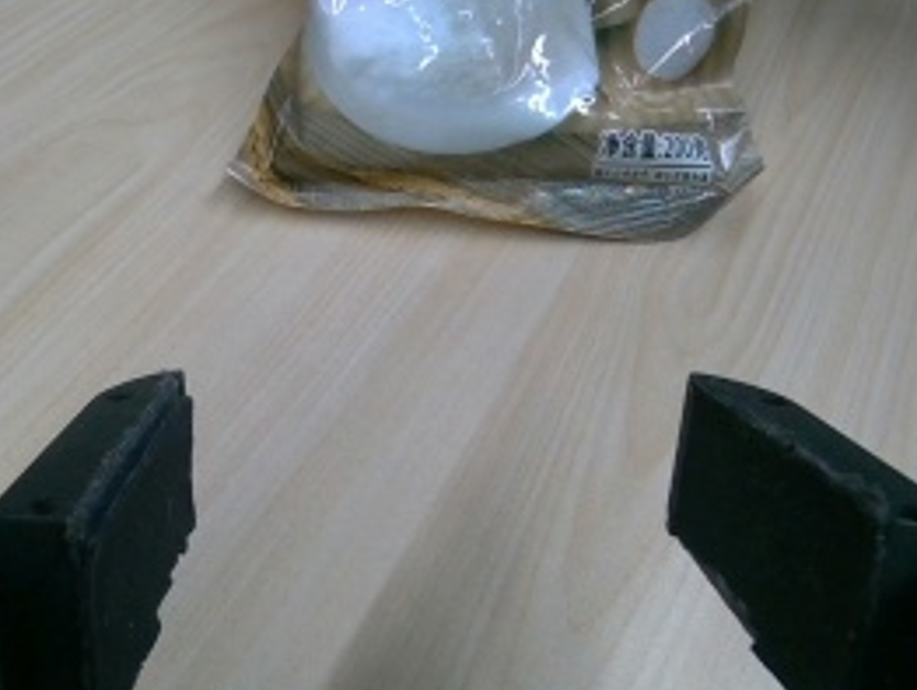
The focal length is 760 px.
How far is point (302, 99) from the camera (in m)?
0.21
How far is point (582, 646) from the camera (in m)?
0.15
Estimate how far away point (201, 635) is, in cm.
15.2
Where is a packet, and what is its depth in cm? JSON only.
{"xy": [642, 155], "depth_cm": 20.6}
